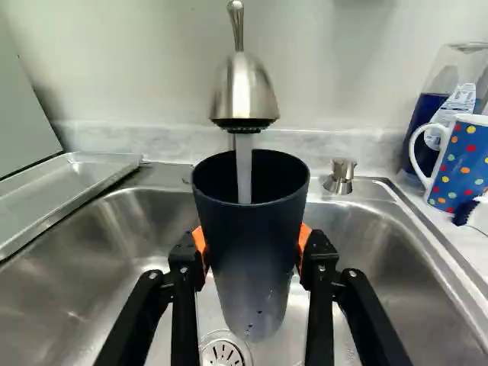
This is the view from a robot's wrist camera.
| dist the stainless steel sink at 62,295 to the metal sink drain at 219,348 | 27.2 cm |
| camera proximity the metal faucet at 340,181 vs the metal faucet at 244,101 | The metal faucet at 244,101 |
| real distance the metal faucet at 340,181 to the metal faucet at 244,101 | 29.3 cm |
